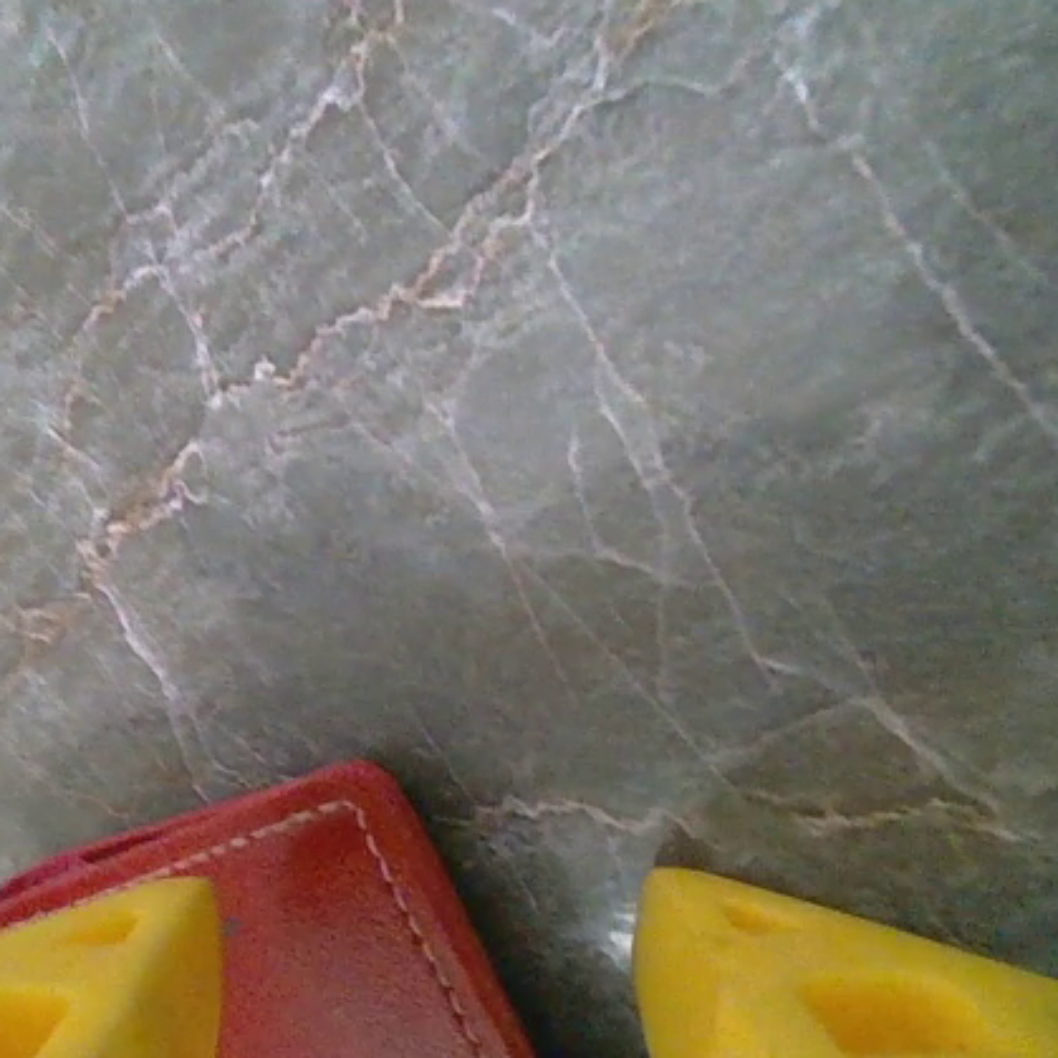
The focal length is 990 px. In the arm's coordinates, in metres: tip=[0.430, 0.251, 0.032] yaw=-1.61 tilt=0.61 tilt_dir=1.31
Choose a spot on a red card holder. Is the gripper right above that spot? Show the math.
Red card holder: pixel (369, 1026)
Going straight down, the gripper lands at: (455, 886)
Gap right in the image ≈ -0.007 m
Gap up in the image ≈ -0.018 m
Image right, in the arm's axes = (cos(yaw), sin(yaw)) = (cos(-1.61), sin(-1.61)) = (-0.039, -0.999)
Image up, in the arm's axes = (-sin(yaw), cos(yaw)) = (0.999, -0.039)
Move = gap right × image right + gap up × image up = -0.007 × (-0.039, -0.999) + (-0.018) × (0.999, -0.039) = (-0.018, 0.008) m
New position = tip + move = (0.430, 0.251) + (-0.018, 0.008) = (0.412, 0.259) m
Distance to move = √((-0.018)² + 0.008²) = 0.01970 m
Lined up (within 0.02 m)? 0.01970 < 0.02, so yes
